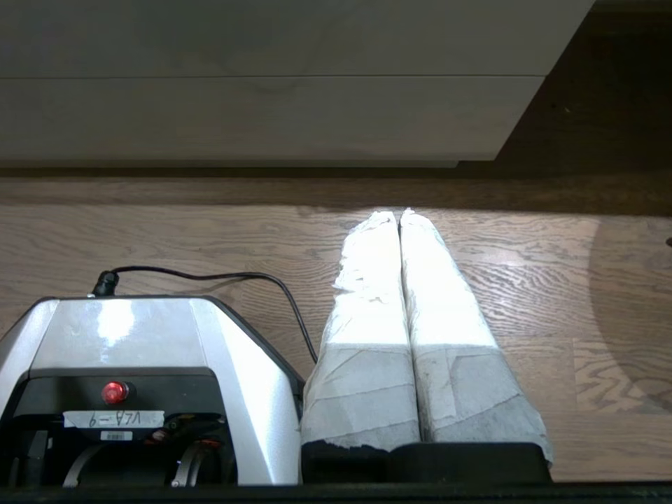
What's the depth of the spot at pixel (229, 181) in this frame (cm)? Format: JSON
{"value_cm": 91.8}
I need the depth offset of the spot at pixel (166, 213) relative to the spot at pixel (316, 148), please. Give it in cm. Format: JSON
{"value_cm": 15.8}
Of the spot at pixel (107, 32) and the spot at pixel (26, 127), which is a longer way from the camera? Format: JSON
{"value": "spot at pixel (26, 127)"}
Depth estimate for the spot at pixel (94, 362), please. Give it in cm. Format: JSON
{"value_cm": 60.9}
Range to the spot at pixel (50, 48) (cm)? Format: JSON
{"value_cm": 54.3}
